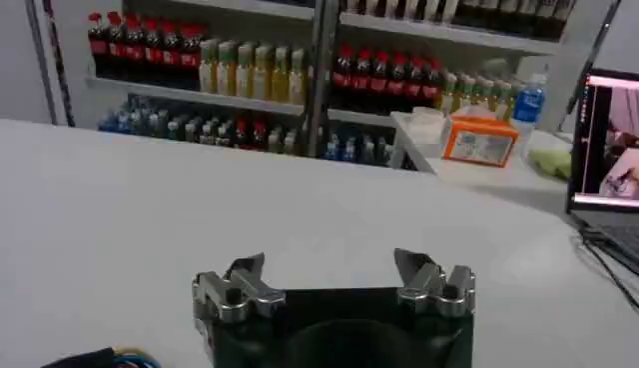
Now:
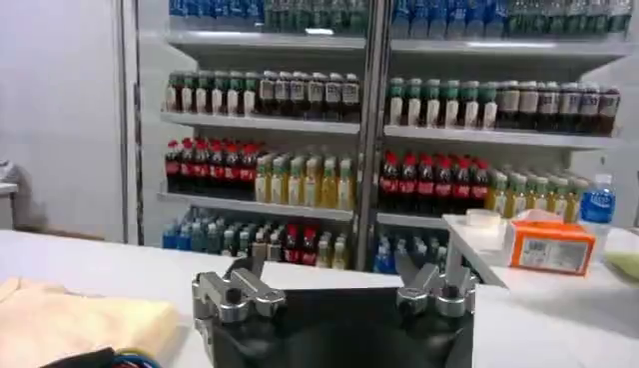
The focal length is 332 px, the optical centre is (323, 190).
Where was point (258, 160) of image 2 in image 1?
[201, 44]
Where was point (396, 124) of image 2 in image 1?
[354, 12]
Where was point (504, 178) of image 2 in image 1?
[454, 79]
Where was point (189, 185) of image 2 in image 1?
[122, 69]
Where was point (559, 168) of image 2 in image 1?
[507, 73]
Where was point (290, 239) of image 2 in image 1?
[238, 133]
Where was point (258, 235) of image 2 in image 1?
[205, 128]
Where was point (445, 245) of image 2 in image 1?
[391, 143]
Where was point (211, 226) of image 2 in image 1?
[152, 117]
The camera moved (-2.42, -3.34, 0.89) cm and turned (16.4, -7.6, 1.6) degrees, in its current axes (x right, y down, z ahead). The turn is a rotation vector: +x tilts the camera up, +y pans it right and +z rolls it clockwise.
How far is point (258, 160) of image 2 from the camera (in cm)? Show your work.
In image 1: (201, 44)
Lens distortion: small
Without the rotation = (201, 44) rotated by (-16.4, 7.6, -1.6) degrees = (254, 153)
Parallax in y = 153 - 160 = -7 px, too small to triangulate
Depth by eye ~ 144.2 cm
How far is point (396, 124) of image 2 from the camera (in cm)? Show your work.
In image 1: (354, 12)
Lens distortion: small
Without the rotation = (354, 12) rotated by (-16.4, 7.6, -1.6) degrees = (391, 117)
Parallax in y = 117 - 124 = -7 px, too small to triangulate
Depth by eye ~ 134.1 cm
